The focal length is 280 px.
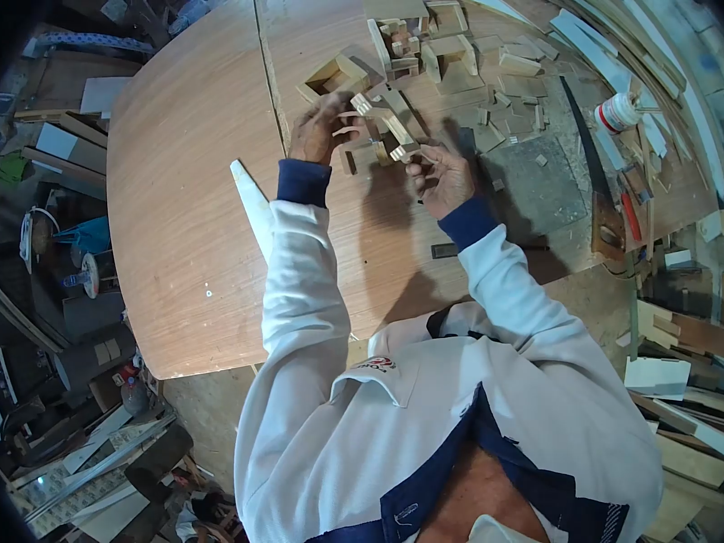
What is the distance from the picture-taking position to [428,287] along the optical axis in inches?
21.27

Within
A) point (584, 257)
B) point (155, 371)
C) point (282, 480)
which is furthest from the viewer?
point (155, 371)

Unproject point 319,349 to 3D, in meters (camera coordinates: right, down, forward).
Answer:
(-0.052, 0.094, 0.325)

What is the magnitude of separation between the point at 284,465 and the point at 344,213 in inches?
18.16

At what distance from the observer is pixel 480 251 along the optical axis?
0.329 meters

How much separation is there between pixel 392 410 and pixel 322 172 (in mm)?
288

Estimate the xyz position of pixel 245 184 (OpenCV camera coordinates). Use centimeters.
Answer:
(-26.5, -19.7, 57.4)

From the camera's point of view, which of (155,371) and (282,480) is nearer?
(282,480)

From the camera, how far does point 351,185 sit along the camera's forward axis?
0.544 m

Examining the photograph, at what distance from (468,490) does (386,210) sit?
18.96 inches

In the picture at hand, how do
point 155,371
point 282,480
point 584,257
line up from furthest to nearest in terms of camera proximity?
point 155,371, point 584,257, point 282,480

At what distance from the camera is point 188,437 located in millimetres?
1738

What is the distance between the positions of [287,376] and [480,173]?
0.469m

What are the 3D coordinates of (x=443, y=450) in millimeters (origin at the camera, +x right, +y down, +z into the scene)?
(52, 118, 150)

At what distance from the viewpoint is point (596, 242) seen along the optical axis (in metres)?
0.437

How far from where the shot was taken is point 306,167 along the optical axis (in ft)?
1.057

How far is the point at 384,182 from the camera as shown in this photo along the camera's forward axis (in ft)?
1.739

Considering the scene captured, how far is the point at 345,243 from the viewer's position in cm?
55.6

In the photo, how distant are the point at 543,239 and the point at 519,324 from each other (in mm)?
261

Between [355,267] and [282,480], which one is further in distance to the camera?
[355,267]

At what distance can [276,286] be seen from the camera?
33.4cm

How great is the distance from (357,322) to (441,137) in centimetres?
41.4
